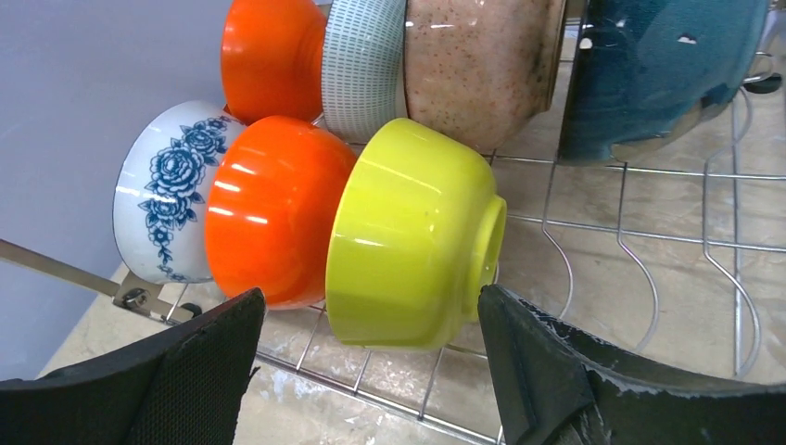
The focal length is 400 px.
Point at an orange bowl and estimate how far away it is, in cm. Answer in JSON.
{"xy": [282, 171], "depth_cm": 18.8}
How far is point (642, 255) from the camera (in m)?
0.243
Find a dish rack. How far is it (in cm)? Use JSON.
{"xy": [536, 220], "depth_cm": 27.4}
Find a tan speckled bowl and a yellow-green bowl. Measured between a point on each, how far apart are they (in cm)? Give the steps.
Tan speckled bowl: at (481, 45), depth ≈ 17.4 cm
Yellow-green bowl: at (418, 226), depth ≈ 14.7 cm
Difference across the image ≈ 8.5 cm
Depth difference = 17.4 - 14.7 = 2.7 cm
Straight-line distance = sqrt(difference across the image^2 + depth difference^2) = sqrt(8.5^2 + 2.7^2) = 8.9 cm
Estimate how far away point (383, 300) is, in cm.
15.0
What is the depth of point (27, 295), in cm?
35.9
